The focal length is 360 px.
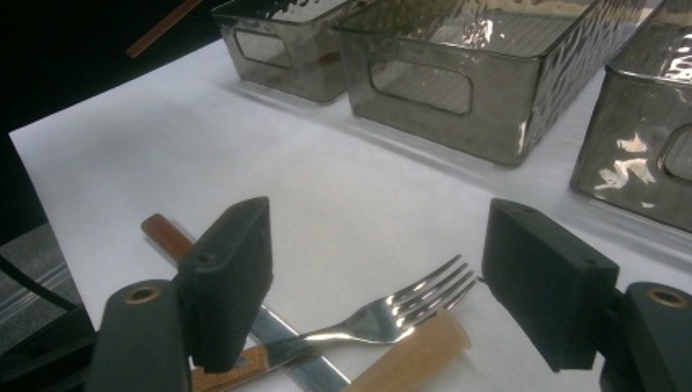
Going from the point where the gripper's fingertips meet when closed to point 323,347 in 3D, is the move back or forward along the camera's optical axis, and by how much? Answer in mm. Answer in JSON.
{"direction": "forward", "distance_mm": 60}

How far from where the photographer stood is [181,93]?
41.5cm

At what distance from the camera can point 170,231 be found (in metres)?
0.241

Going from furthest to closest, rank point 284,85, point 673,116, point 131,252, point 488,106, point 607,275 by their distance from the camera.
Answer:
point 284,85 → point 131,252 → point 488,106 → point 673,116 → point 607,275

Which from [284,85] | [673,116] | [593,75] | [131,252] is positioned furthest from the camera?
[284,85]

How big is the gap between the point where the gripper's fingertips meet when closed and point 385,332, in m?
0.082

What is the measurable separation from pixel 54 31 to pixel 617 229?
3.000ft

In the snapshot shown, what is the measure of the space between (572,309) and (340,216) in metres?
0.172

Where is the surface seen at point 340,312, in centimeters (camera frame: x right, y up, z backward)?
(-0.2, -6.0, -18.5)

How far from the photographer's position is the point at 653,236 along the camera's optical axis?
182 mm

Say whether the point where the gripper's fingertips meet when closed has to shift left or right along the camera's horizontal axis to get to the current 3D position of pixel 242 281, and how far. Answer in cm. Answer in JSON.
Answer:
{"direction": "left", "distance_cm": 3.1}

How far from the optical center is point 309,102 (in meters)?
0.347

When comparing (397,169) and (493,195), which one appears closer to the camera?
(493,195)

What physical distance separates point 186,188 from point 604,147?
281 millimetres

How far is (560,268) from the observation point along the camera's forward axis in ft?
0.229

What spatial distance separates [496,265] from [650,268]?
134mm

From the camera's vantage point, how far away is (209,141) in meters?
0.330

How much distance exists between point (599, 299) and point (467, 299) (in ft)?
0.382

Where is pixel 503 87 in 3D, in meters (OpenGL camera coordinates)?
(0.089, 0.062, -0.198)

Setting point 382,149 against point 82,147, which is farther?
point 82,147

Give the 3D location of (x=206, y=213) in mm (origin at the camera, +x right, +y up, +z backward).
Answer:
(-101, -12, -259)

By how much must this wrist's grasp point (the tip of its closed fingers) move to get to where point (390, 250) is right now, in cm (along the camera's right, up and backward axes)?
(1.8, -2.3, -9.4)

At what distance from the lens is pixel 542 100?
212 mm

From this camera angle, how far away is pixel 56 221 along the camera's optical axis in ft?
0.928

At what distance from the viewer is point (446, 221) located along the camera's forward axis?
0.702ft

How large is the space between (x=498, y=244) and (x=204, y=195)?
235mm

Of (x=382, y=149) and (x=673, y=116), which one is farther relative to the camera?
(x=382, y=149)
